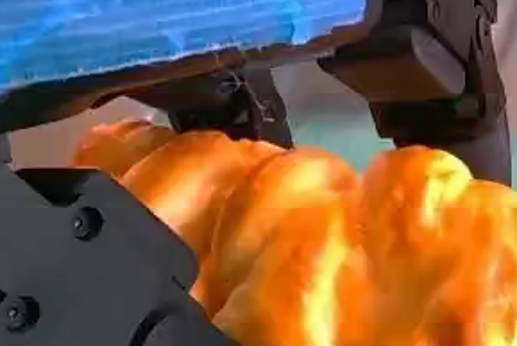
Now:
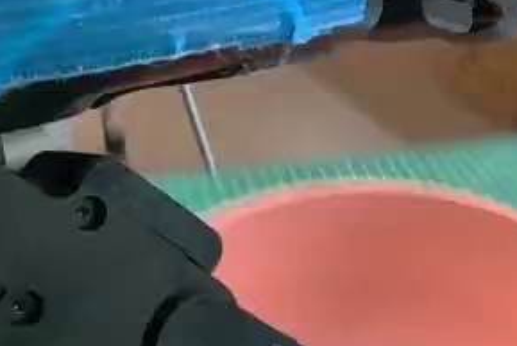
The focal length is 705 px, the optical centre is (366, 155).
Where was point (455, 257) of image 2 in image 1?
out of view
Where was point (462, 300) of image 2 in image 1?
out of view
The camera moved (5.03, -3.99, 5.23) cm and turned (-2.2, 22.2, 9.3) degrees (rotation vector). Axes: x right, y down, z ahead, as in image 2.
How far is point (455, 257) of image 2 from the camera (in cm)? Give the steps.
In image 1: out of view, so can't triangulate
Depth by eye ≈ 29.7 cm
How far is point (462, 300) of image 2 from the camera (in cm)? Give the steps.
In image 1: out of view, so can't triangulate
Depth by eye ≈ 29.9 cm
